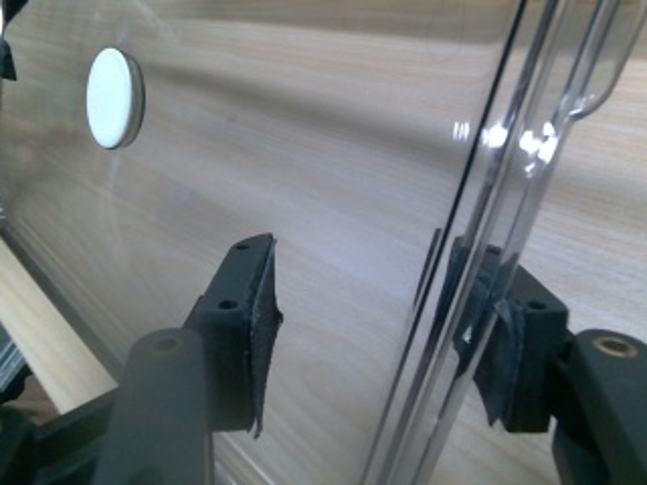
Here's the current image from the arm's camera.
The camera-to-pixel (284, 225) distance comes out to 17.5 centimetres.
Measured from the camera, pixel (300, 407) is 13.8 centimetres away.
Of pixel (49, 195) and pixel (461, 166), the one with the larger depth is pixel (49, 195).
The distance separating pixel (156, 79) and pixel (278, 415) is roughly 22.4 centimetres.
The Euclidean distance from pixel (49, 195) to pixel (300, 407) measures 22.0 centimetres.
